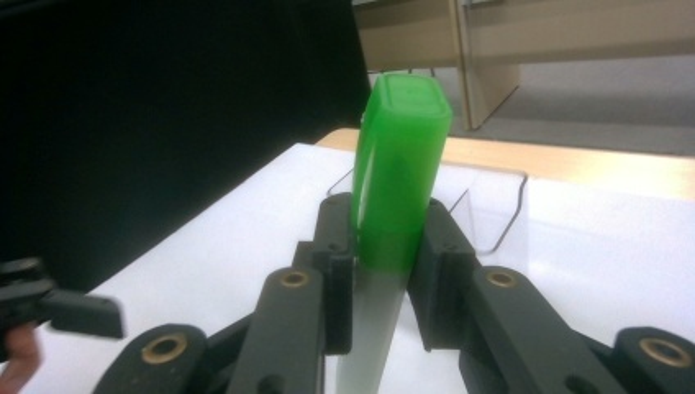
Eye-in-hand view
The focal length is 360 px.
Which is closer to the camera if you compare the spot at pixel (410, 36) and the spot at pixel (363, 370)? the spot at pixel (363, 370)
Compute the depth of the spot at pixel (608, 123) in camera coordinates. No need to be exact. 1.6 m
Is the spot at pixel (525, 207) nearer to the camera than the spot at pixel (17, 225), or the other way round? the spot at pixel (525, 207)
